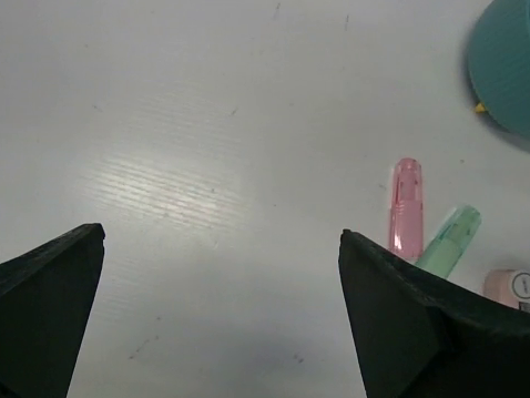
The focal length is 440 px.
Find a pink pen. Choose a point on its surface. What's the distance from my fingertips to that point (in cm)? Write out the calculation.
Where the fingertips would meet: at (218, 239), depth ≈ 14.9 cm
Pink pen: at (407, 196), depth ≈ 36.4 cm
Forward = object depth − fingertip depth = 36.4 − 14.9 = 21.5 cm
Right of the fingertips ≈ 15.0 cm
Down from the fingertips ≈ -1.1 cm
Straight-line distance = √(forward² + right² + down²) = √(21.5² + 15.0² + (-1.1)²) = 26.2 cm
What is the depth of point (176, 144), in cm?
36.7
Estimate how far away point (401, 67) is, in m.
0.389
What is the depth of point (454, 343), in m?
0.070
